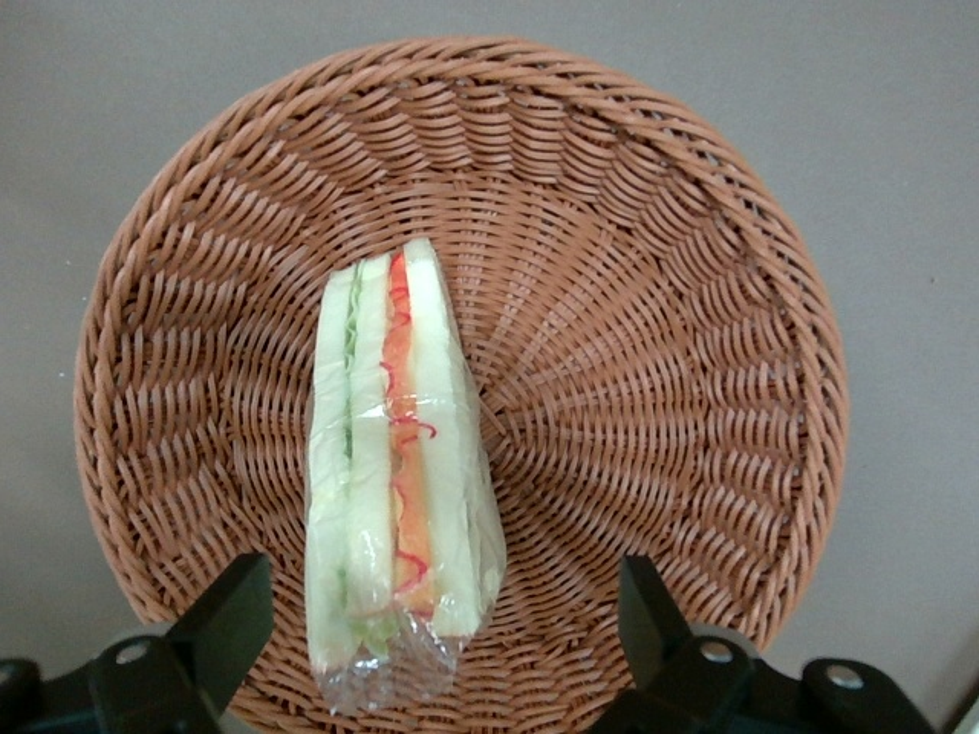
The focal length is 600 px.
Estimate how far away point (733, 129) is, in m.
0.257
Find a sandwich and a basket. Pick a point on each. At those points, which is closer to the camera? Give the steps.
Sandwich: at (398, 490), depth ≈ 17.4 cm
Basket: at (643, 306), depth ≈ 25.3 cm
Comparison: 17.4 < 25.3
Answer: sandwich
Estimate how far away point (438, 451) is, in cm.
18.1
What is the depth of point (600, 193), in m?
0.241
